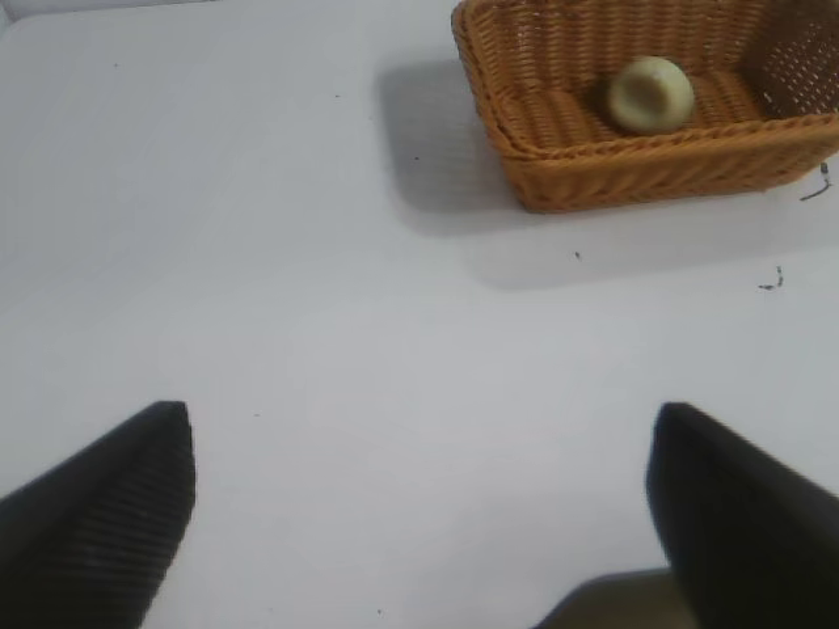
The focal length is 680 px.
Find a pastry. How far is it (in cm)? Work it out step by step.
Pixel: (649, 96)
Edge pixels: (606, 95), (694, 95)
Size in pixels = 694 - 606 = 88 px
Physical size ≈ 6.0 cm
Depth = focal length · physical size / size in pixels = 680 · 6.0 / 88 = 46.4 cm
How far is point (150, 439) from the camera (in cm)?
10.5
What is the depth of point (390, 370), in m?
0.391
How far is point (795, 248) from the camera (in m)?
0.442
